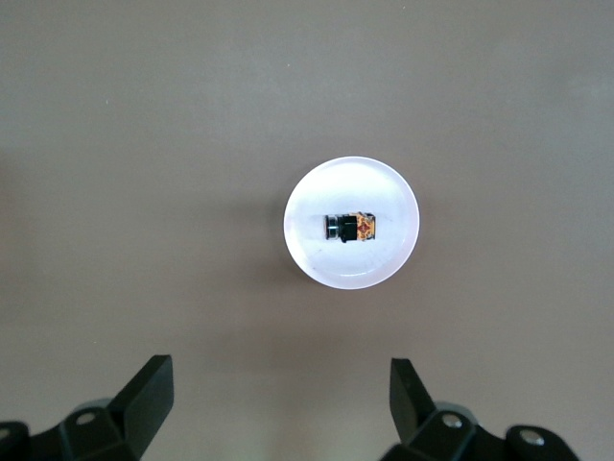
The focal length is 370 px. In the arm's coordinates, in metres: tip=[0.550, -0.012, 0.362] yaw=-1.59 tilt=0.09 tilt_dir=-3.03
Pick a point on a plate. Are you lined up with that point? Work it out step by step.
Plate: pixel (346, 184)
Spot straight below the gripper: (295, 221)
Gap right in the image ≈ 0.071 m
Gap up in the image ≈ 0.050 m
Image right, in the arm's axes = (cos(yaw), sin(yaw)) = (cos(-1.59), sin(-1.59)) = (-0.019, -1.000)
Image up, in the arm's axes = (-sin(yaw), cos(yaw)) = (1.000, -0.019)
Move = gap right × image right + gap up × image up = 0.071 × (-0.019, -1.000) + 0.050 × (1.000, -0.019) = (0.049, -0.072) m
Goal = tip + move = (0.550, -0.012) + (0.049, -0.072) = (0.599, -0.084) m
Length of the move = √(0.049² + (-0.072)²) = 0.087 m
Lined up (within 0.02 m)? 0.087 ≥ 0.02, so no
